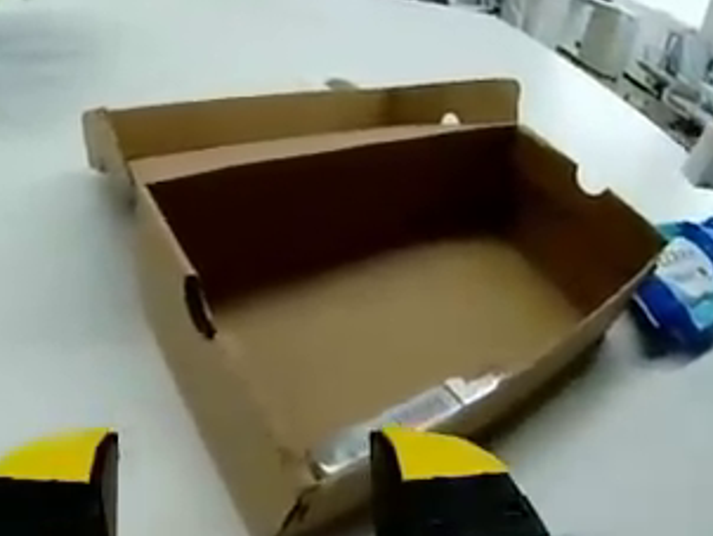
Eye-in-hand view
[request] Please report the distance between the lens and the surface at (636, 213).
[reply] 30.9 centimeters
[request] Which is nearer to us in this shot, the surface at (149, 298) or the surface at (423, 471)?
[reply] The surface at (423, 471)
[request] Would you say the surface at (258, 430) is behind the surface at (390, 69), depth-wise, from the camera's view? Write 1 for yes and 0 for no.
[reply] 0
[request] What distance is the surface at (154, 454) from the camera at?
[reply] 20.6 centimeters
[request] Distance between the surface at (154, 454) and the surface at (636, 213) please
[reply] 32.8 centimeters
